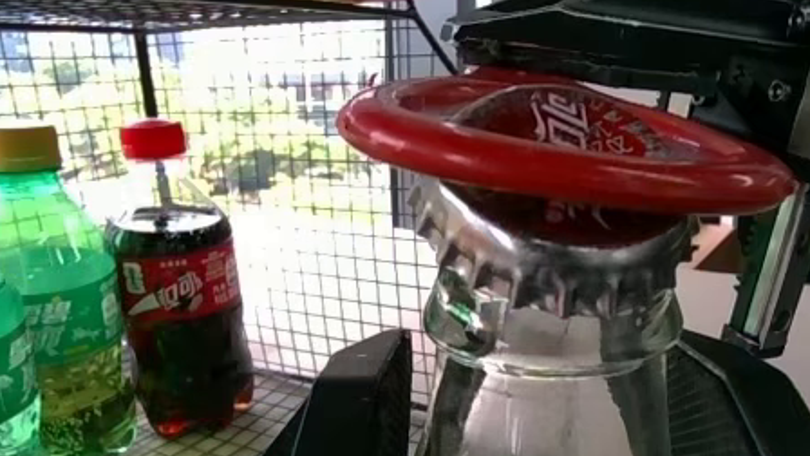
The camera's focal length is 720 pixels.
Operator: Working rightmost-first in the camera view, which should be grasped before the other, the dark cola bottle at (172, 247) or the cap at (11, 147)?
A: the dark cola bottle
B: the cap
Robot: A
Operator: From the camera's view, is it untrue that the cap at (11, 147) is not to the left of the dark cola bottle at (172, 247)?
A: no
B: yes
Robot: B
